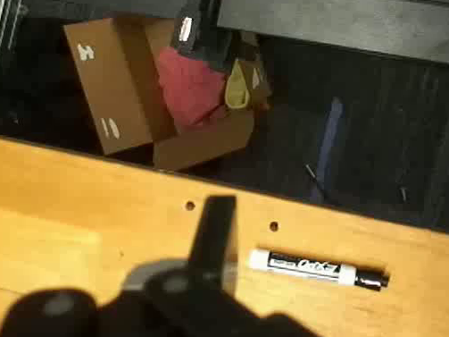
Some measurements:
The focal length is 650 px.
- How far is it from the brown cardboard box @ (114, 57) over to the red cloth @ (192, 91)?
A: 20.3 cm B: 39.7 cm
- A
